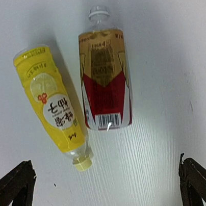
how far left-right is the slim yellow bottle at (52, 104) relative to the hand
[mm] Looks like 78 mm left.
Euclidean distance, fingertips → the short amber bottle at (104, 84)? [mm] Approximately 143 mm.
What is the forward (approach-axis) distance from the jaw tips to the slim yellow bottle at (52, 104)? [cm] Around 15 cm to go.
